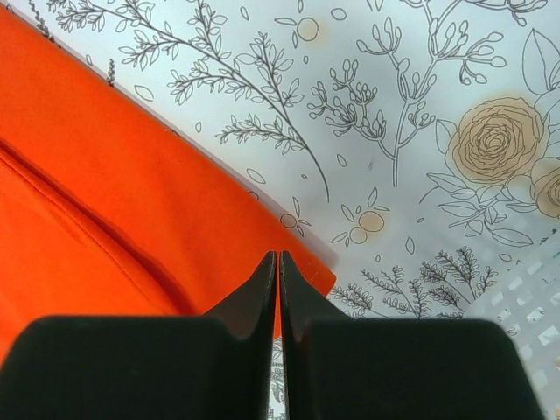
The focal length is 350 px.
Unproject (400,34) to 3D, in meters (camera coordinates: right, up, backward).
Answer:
(0.050, 0.074, -0.141)

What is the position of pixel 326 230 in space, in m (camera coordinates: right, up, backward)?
(0.024, -0.009, -0.180)

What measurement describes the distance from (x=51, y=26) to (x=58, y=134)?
0.163 ft

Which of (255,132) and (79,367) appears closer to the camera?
(79,367)

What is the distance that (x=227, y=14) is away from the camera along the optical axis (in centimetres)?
14.7

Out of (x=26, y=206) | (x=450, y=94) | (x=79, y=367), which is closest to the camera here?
(x=79, y=367)

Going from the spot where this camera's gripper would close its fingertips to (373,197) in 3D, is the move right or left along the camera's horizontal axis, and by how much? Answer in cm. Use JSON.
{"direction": "right", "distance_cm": 4.7}

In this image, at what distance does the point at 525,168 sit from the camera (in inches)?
6.07

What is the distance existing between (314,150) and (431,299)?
10.5 cm

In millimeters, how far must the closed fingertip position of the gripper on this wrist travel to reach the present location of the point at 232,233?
42

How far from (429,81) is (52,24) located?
17.3 cm

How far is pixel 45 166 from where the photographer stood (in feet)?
0.60

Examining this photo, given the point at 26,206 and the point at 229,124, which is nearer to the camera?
the point at 229,124

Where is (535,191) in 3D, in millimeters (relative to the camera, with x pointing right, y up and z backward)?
(118, 11, -157)

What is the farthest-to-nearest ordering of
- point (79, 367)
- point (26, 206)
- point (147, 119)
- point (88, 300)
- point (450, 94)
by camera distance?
point (88, 300), point (26, 206), point (147, 119), point (450, 94), point (79, 367)

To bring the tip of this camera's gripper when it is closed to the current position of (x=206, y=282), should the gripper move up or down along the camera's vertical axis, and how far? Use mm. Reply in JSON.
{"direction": "down", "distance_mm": 20}

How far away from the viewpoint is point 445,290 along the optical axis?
0.18 m

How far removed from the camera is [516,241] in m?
0.17

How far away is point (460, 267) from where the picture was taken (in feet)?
0.58

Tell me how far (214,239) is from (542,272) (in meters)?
0.15

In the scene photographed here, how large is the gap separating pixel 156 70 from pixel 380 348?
16.5 cm

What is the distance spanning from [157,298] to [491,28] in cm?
20.9

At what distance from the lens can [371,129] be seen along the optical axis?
0.515 feet

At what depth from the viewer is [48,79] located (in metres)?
0.16

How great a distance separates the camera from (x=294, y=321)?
0.07m

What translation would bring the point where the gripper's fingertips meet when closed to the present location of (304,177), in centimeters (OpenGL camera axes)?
(1.4, 3.7, -2.1)
